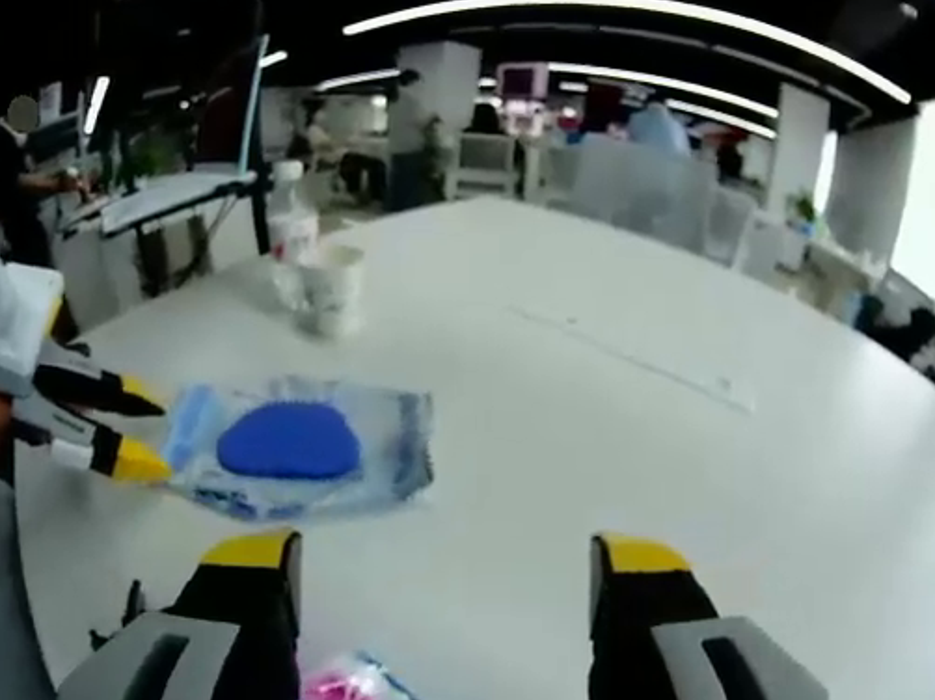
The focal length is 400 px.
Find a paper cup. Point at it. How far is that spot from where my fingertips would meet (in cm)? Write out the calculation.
Where the fingertips would meet: pixel (471, 525), depth ~ 12.8 cm
Paper cup: pixel (332, 269), depth ~ 35.8 cm
Ahead = object depth - fingertip depth = 35.8 - 12.8 = 23.0 cm
Right of the fingertips ~ -11.2 cm
Down from the fingertips ~ -14.6 cm
Total distance = sqrt(ahead**2 + right**2 + down**2) = sqrt(23.0**2 + (-11.2)**2 + (-14.6)**2) = 29.5 cm
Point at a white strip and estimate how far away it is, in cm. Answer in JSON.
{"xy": [678, 105], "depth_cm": 389.1}
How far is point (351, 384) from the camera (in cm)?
33.8
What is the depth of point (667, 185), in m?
0.950
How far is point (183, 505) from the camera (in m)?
0.221
